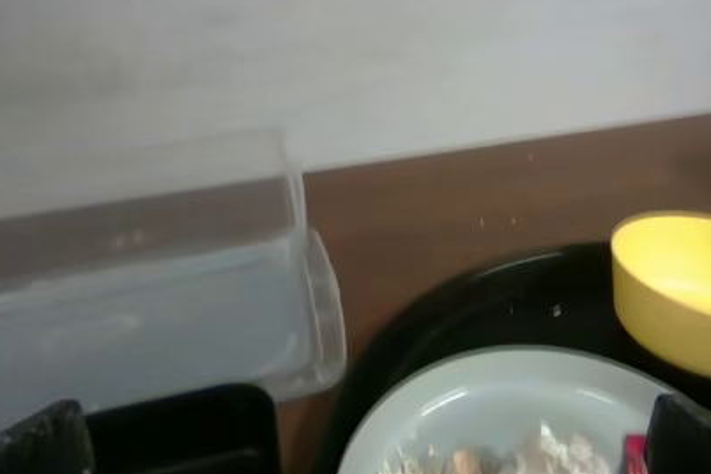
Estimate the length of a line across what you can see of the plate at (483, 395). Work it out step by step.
Real span ≈ 17.1 cm
Edge pixels: (341, 464), (660, 383)
Apparent span = sqrt((660 - 341)^2 + (464 - 383)^2) = 329 px
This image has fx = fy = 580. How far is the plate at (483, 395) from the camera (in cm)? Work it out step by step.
Distance = focal length * real span / apparent span = 580 * 17.1 / 329 = 30.1 cm
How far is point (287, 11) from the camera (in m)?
0.552
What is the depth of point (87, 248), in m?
0.514
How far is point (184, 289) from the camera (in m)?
0.441
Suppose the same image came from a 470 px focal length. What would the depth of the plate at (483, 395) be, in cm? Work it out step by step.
Distance = focal length * real span / apparent span = 470 * 17.1 / 329 = 24.4 cm
